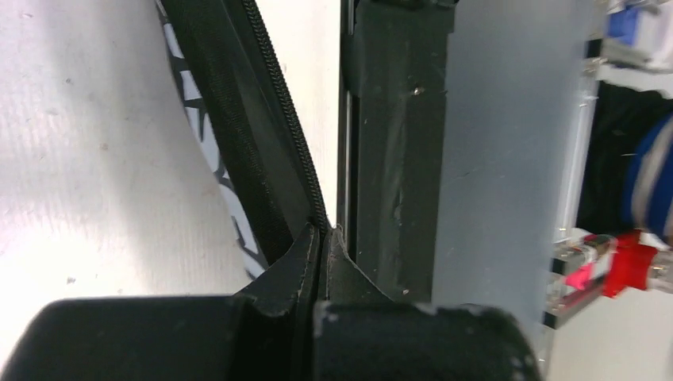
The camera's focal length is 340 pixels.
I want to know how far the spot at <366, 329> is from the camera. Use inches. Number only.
1.3
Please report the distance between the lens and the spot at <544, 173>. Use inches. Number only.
23.8
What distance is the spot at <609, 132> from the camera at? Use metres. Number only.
0.871
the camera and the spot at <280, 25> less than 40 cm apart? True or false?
true
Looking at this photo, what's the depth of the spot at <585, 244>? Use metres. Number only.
0.761
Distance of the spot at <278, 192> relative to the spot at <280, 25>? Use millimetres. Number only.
199
